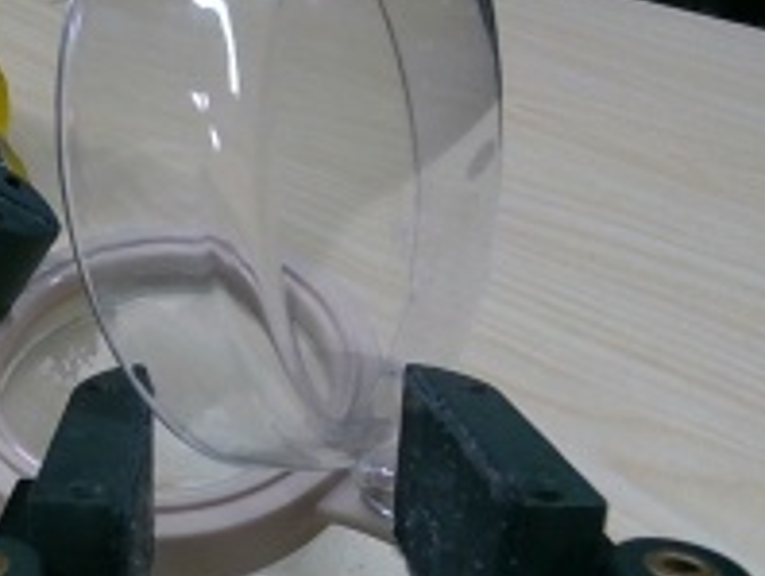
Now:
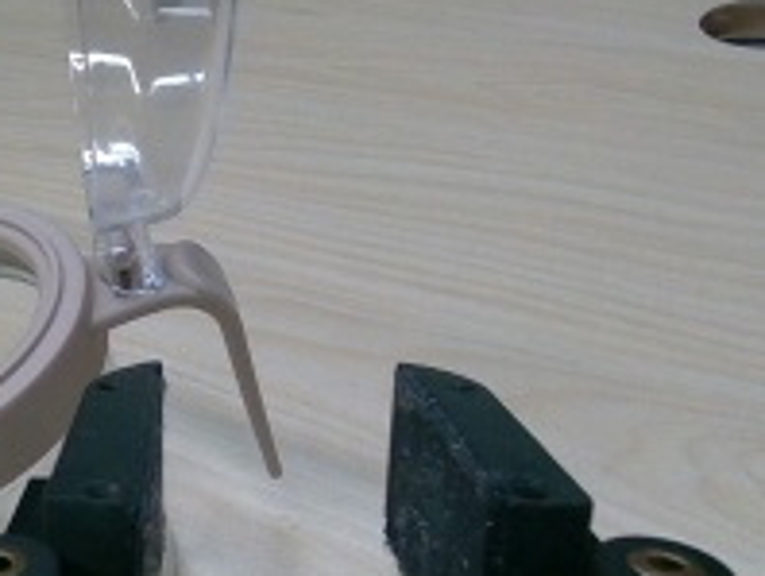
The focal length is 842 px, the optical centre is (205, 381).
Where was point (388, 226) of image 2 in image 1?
[587, 283]
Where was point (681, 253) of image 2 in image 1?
out of view
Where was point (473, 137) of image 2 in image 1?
[668, 209]
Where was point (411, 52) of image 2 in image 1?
[600, 109]
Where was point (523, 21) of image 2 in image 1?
[711, 100]
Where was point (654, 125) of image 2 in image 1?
out of view
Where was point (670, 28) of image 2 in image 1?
out of view
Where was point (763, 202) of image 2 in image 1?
out of view
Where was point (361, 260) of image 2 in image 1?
[562, 313]
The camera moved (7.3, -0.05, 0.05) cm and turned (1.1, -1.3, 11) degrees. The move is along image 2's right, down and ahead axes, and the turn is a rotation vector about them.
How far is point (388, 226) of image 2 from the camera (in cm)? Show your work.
Match in image 1: (587, 283)
Lens distortion: small
With the camera's turn undone = (587, 283) rotated by (-1.1, 1.3, -11) degrees = (585, 225)
Parallax in x = 585 − 388 = 197 px
Pixels from centre = 585 − 205 = 380 px
Depth = (focal length × move right − pixels from centre × move ahead) ÷ parallax = (842 × 7.3 − 380 × 0.05) ÷ 197 = (6146.6 − 19) ÷ 197 = 6127.6 ÷ 197 = 31.1 cm
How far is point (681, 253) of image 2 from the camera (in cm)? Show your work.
Match in image 1: out of view, so can't triangulate
Depth by eye ≈ 27.4 cm
